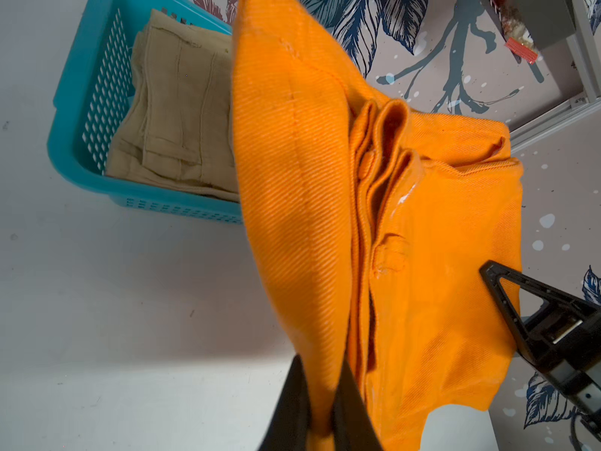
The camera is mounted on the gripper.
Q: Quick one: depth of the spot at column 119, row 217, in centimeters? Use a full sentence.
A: The camera sees the spot at column 119, row 217 at a depth of 30.4 cm.
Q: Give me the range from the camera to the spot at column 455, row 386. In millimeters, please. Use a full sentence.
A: The spot at column 455, row 386 sits 208 mm from the camera.
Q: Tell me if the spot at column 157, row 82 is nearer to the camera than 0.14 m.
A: No
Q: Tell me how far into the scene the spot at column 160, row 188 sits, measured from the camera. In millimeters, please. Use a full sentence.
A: Measured from the camera, the spot at column 160, row 188 is 242 mm away.
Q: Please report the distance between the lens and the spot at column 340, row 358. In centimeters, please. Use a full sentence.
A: The range from the camera to the spot at column 340, row 358 is 7.4 cm.
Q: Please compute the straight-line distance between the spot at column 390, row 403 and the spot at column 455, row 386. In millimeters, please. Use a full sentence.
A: Between the spot at column 390, row 403 and the spot at column 455, row 386, the distance is 81 mm.
